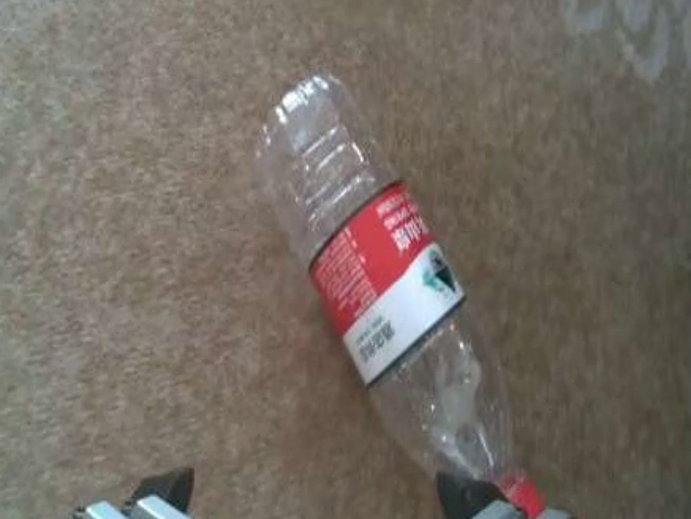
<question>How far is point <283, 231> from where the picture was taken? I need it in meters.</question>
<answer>Looks like 0.306 m.</answer>
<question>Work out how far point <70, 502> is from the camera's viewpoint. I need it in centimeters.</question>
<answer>Around 24.6 cm.</answer>
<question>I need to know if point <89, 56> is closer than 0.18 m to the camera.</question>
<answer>no</answer>
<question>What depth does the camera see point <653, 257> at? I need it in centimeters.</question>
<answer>The depth is 35.7 cm.</answer>
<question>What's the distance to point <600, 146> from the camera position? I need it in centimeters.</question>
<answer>37.0 cm.</answer>
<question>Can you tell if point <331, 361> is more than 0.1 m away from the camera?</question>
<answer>yes</answer>
